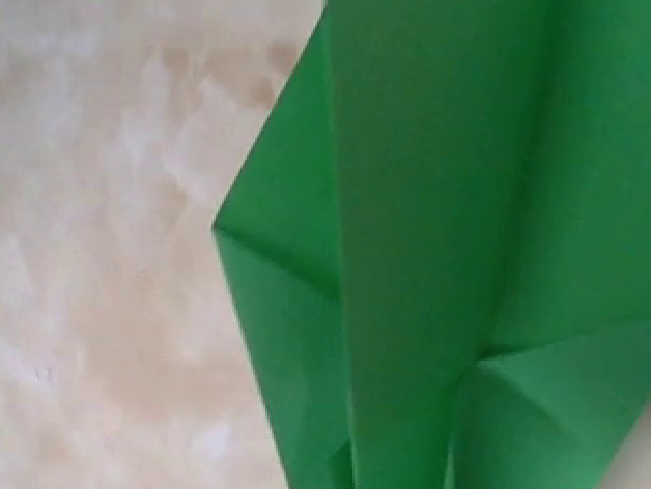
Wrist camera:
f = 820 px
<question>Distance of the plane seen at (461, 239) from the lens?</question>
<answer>15.1 cm.</answer>
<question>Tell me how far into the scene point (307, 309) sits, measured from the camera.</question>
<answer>15.2 cm.</answer>
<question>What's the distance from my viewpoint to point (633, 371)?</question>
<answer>14.0 cm.</answer>
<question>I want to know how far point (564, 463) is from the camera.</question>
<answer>14.7 cm.</answer>
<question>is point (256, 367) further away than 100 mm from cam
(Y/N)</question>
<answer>Y.</answer>
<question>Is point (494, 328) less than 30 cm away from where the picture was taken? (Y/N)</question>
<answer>Y.</answer>
